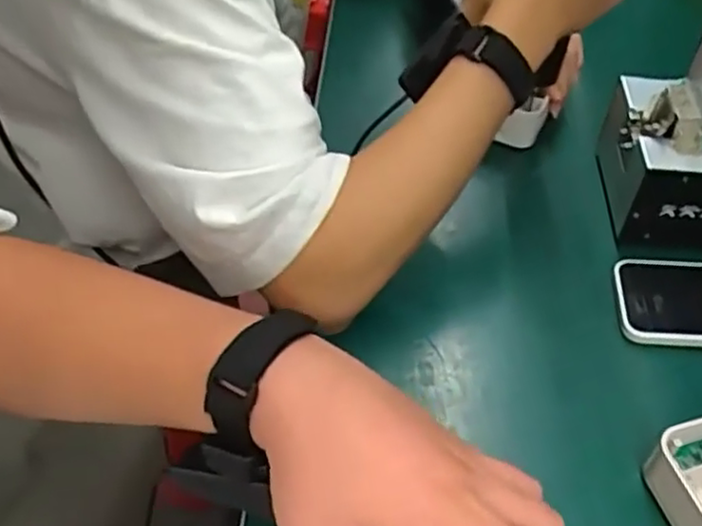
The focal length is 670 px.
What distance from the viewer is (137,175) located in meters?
0.448

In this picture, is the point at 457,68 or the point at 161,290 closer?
the point at 161,290

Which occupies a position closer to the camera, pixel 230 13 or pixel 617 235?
pixel 230 13

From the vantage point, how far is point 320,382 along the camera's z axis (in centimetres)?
32.1

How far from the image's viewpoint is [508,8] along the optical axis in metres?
0.457

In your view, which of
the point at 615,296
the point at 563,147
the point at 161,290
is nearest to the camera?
the point at 161,290

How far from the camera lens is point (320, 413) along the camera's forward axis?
0.308 metres

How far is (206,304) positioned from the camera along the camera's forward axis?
0.368 m

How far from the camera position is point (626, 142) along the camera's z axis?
52.9 centimetres

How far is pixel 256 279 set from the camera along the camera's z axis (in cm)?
43.7

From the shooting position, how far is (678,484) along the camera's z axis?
14.18 inches

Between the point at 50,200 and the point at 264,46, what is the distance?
0.300 metres

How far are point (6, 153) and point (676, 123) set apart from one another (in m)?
0.545

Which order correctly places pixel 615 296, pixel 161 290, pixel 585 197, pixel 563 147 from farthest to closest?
1. pixel 563 147
2. pixel 585 197
3. pixel 615 296
4. pixel 161 290

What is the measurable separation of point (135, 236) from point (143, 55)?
0.234 metres

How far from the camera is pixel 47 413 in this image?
0.395 m

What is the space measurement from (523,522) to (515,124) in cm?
38.0

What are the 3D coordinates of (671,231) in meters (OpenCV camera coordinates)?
(0.257, -0.026, 0.518)

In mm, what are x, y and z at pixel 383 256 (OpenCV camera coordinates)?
(21, -4, 429)

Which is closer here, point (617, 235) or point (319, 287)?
point (319, 287)

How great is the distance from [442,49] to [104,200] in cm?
30.9

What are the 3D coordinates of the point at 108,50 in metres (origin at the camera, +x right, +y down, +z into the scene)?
(-0.140, -0.124, 0.424)

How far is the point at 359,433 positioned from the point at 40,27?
356 mm
